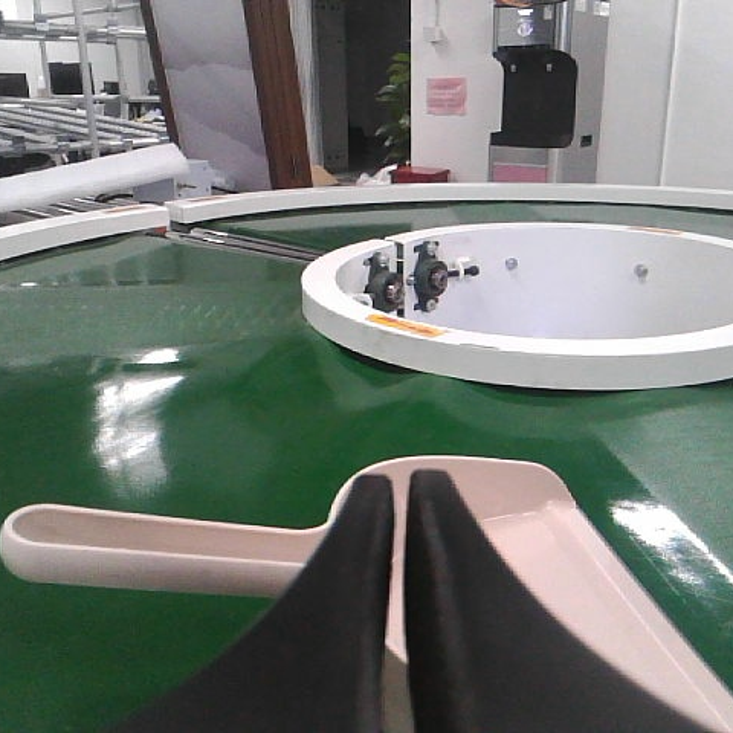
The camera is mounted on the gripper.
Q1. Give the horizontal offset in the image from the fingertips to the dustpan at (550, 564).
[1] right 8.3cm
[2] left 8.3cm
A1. 1

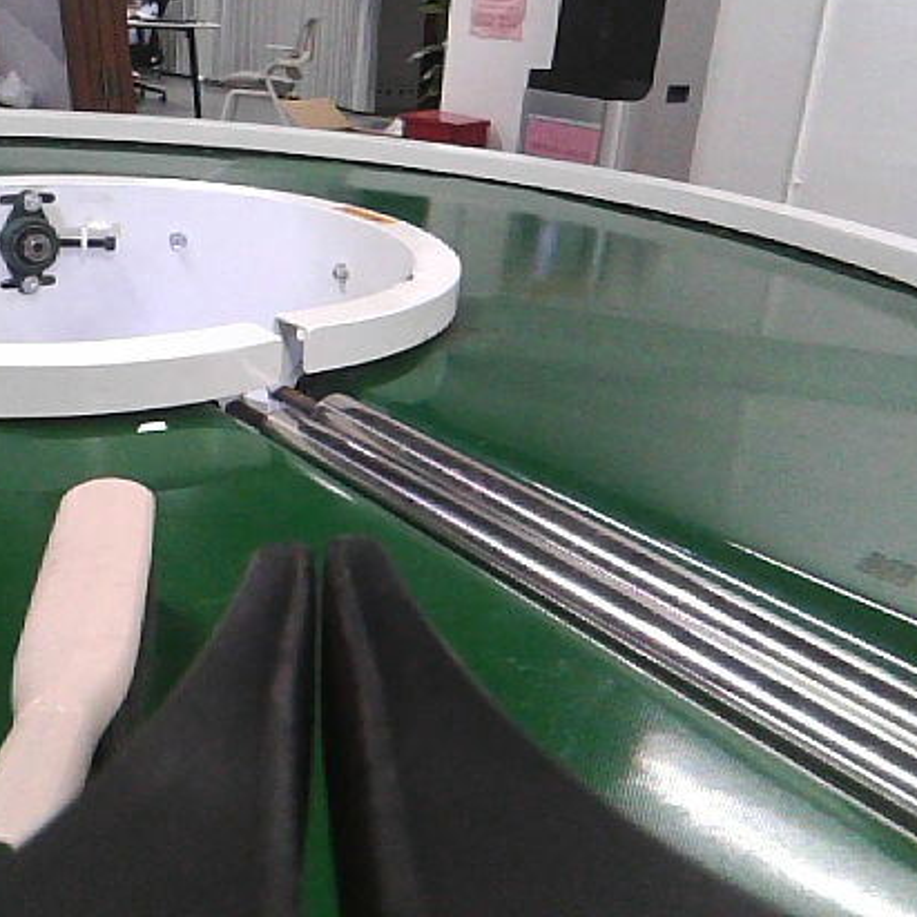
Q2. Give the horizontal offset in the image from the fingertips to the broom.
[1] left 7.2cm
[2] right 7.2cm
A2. 1

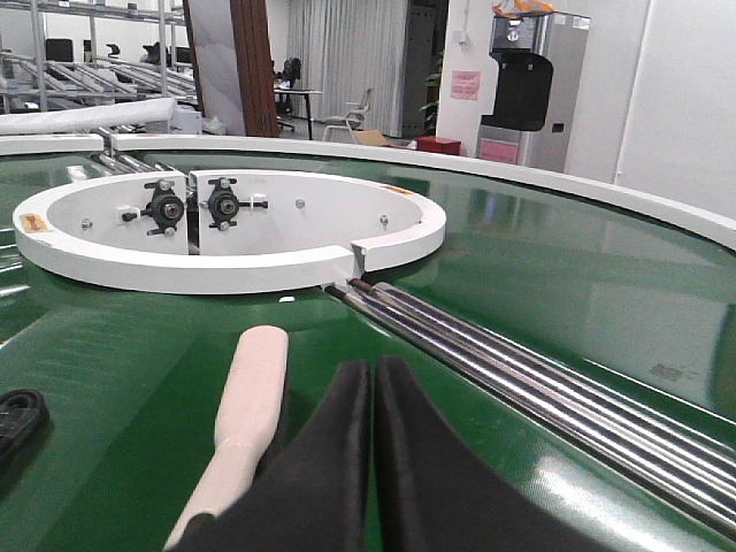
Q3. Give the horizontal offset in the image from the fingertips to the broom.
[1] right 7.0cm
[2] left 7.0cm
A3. 2

